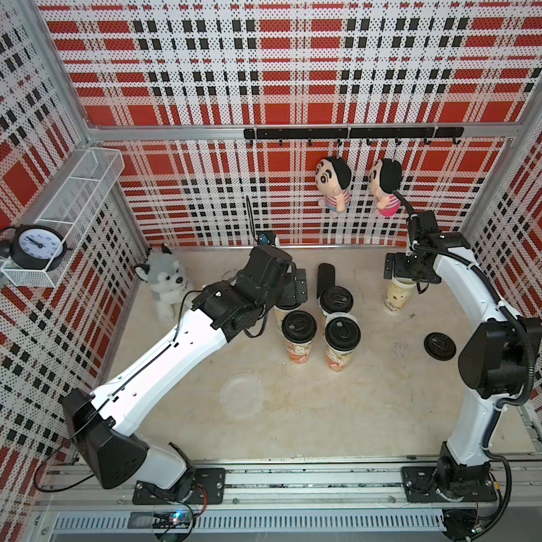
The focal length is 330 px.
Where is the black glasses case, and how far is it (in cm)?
(326, 273), 113.7 cm
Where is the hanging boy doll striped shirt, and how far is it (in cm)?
(333, 177), 92.9 cm
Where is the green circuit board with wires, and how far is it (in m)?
(178, 518), 0.704 m
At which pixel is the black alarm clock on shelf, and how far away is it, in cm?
(40, 248), 65.2 cm
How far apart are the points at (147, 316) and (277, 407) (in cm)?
51.0
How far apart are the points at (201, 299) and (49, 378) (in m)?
0.555
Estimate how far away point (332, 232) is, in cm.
127.1
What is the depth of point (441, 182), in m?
1.076
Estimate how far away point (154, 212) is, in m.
1.157
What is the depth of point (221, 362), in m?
0.948
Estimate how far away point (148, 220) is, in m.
1.181
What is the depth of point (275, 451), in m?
0.803
